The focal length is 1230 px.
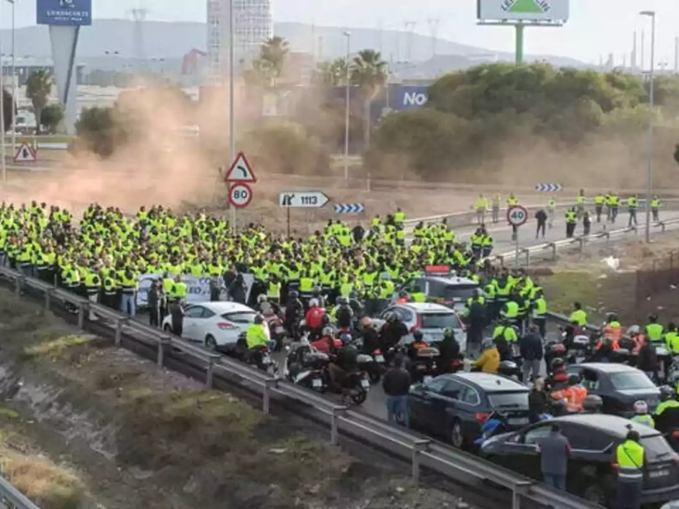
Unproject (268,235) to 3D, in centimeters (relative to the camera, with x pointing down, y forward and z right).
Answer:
(-54, 3521, -201)

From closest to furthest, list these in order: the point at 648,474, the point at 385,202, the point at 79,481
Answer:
the point at 648,474 → the point at 79,481 → the point at 385,202

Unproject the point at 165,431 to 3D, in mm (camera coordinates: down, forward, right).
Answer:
(2651, 18483, -2608)

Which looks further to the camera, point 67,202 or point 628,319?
point 67,202

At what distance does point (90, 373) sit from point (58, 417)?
45.5 inches

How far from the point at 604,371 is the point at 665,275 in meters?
18.7

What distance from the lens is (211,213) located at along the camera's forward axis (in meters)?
58.7

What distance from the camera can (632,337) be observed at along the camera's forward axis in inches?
874

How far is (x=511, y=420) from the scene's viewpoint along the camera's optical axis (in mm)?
16897

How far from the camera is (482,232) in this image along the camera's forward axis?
126ft

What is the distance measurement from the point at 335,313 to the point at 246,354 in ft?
9.39

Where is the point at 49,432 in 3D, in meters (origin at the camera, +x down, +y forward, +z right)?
(2.89, 20.04, -4.70)

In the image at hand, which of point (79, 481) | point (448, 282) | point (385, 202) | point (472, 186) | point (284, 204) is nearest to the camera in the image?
point (79, 481)

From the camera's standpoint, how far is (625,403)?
1808cm

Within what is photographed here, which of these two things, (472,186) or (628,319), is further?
(472,186)

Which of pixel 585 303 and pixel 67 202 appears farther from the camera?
pixel 67 202

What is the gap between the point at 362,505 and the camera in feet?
48.2

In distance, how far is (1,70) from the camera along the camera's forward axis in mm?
62506

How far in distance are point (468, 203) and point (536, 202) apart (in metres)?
3.82

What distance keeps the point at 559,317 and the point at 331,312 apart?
22.3ft

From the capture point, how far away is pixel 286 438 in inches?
670

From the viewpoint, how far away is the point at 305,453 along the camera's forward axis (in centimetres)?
1622

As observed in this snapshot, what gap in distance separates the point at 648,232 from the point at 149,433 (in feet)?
111
